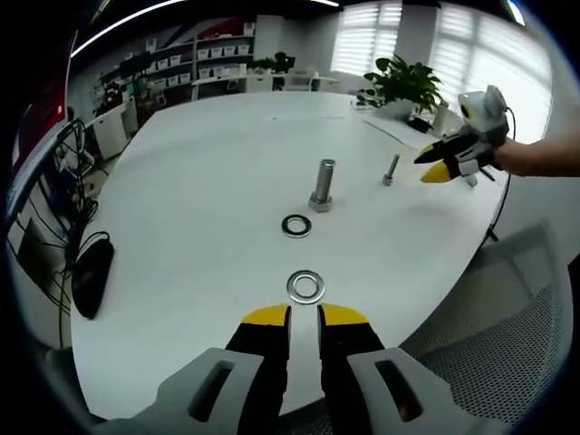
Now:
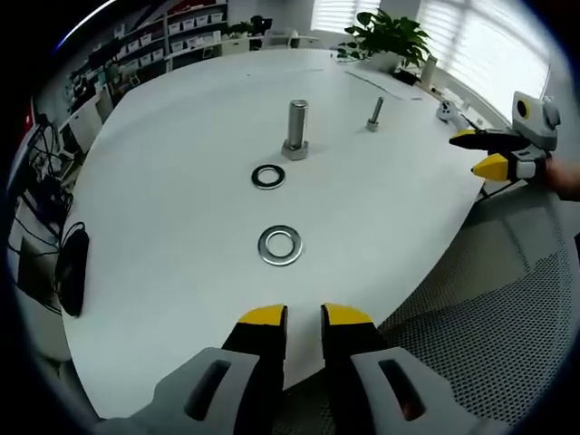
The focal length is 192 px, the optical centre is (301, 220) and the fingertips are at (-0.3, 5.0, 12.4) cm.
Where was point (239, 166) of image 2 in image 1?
[269, 212]
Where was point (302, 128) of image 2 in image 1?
[329, 185]
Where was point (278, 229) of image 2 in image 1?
[305, 273]
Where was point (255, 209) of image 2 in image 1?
[283, 254]
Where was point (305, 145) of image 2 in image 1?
[330, 199]
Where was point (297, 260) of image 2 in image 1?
[320, 300]
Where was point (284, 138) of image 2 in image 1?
[311, 191]
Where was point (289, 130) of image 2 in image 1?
[317, 185]
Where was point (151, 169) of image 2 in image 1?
[182, 199]
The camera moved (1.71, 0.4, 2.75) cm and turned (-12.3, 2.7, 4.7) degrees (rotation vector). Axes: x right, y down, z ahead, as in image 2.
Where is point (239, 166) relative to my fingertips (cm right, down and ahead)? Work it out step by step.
In image 1: (269, 212)
Lens distortion: too large to triangulate
Estimated depth ≈ 20.6 cm
Right of the camera ≈ -7.0 cm
Down from the camera ≈ -6.3 cm
From the fingertips = (right, down, depth) − fingertips = (-7.0, -6.3, 20.6) − (-0.3, 5.0, 12.4) = (-6.7, -11.3, 8.2) cm
Between the fingers? no
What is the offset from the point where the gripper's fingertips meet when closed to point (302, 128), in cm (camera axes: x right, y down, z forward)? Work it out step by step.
In image 1: (329, 185)
Lens distortion: too large to triangulate
Estimated depth ≈ 18.9 cm
Right of the camera ≈ 0.1 cm
Down from the camera ≈ -9.9 cm
From the fingertips = (right, down, depth) − fingertips = (0.1, -9.9, 18.9) − (-0.3, 5.0, 12.4) = (0.4, -14.9, 6.5) cm
Between the fingers? no
